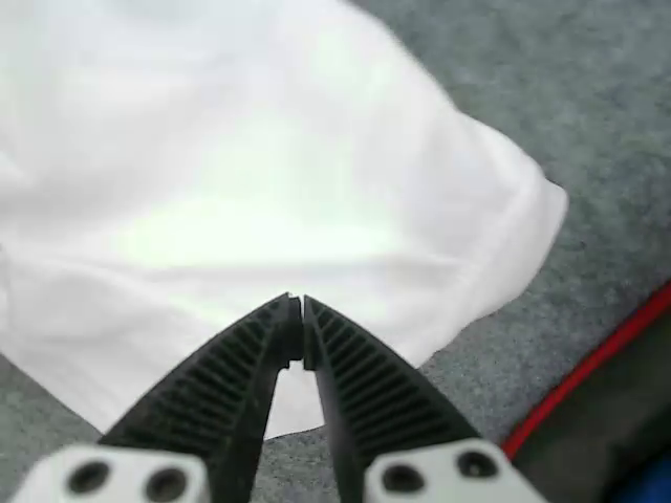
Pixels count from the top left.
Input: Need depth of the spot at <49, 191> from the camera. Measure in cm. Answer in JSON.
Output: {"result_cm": 17.1}
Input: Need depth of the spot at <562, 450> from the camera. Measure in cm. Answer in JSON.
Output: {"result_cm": 17.1}
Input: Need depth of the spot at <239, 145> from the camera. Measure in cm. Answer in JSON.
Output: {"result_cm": 16.4}
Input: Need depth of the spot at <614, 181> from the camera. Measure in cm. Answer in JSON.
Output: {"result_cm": 16.7}
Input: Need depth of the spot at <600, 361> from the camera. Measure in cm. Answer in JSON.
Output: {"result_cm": 18.2}
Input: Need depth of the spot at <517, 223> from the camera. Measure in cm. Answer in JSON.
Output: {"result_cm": 16.0}
